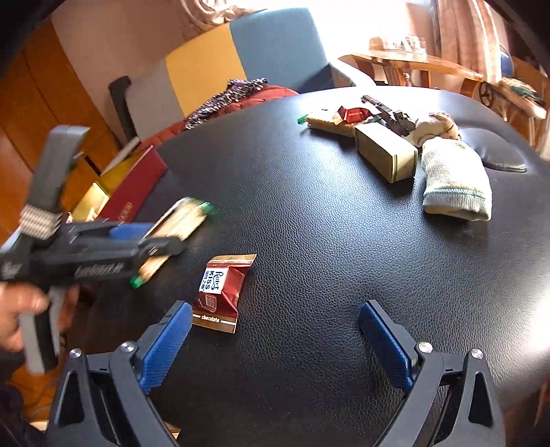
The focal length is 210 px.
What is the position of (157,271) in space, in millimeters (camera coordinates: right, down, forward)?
(-119, 30, 192)

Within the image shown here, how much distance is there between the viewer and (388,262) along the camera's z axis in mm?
128

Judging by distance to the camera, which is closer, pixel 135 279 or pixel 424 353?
pixel 424 353

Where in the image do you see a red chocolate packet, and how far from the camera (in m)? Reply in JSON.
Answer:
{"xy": [220, 292], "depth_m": 0.127}

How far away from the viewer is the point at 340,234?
0.504ft

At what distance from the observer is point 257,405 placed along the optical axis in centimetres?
9.9

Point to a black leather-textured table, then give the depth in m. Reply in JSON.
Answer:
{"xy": [326, 241], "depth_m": 0.154}

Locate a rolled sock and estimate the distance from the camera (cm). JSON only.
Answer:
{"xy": [436, 127], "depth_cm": 15.5}

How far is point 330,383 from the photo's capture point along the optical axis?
0.097 m

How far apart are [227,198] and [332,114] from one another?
0.606 ft

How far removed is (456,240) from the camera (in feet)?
0.382

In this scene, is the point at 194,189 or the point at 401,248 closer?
the point at 401,248

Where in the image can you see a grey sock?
(453, 178)

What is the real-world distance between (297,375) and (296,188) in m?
0.160

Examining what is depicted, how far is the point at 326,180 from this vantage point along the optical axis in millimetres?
194

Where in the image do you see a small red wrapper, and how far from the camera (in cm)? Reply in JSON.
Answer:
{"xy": [354, 113], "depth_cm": 20.6}

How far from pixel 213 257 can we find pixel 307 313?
85mm

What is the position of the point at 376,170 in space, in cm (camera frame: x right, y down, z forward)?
(10.1, -7.0, 18.3)

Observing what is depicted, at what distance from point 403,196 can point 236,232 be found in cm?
15.2

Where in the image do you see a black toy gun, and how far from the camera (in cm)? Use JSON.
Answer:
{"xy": [388, 115], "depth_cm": 18.6}

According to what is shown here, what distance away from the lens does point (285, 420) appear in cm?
8.9

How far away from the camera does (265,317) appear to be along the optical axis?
0.134 m

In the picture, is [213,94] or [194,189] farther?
[213,94]
